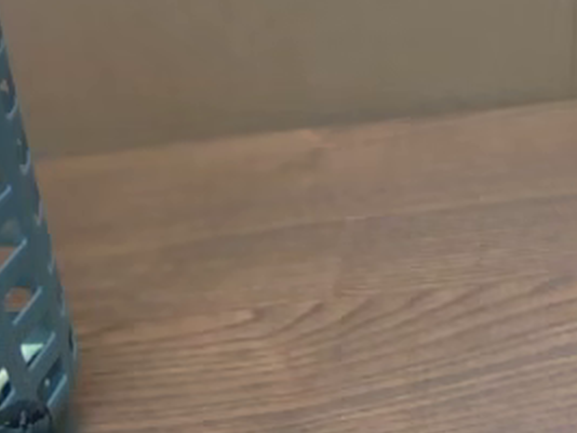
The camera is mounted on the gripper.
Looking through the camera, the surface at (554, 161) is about 50 cm away.
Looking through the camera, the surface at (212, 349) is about 40 cm away.
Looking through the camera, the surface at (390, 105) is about 63 cm away.
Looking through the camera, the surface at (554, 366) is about 33 cm away.
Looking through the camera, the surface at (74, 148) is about 69 cm away.
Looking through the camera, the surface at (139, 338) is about 42 cm away.
